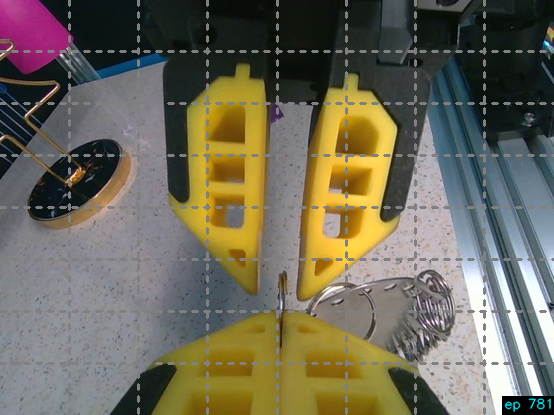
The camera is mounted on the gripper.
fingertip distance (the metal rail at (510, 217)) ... 10.4 inches.
